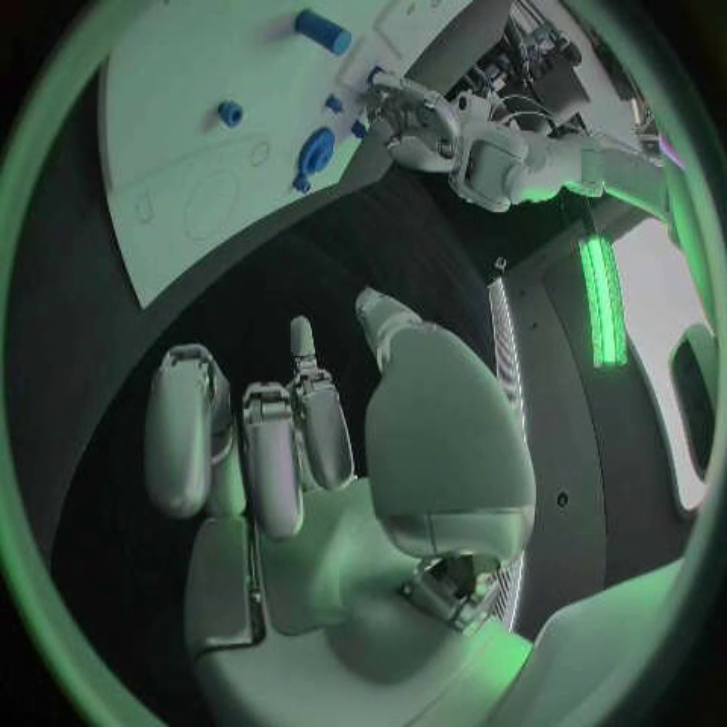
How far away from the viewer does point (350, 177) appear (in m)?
0.41

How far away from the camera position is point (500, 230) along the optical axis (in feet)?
6.55

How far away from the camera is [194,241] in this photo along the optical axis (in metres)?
0.15

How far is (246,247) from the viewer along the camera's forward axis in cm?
25.7

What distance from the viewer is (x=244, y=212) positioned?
19.1cm

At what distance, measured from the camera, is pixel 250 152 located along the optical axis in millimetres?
133

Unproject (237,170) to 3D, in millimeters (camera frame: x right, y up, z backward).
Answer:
(-109, 140, -136)

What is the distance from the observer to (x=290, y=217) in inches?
12.38

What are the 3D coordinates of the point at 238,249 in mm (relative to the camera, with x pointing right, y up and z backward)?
(-166, 128, -242)

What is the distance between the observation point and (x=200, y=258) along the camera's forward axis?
168 mm

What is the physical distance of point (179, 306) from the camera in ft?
0.62
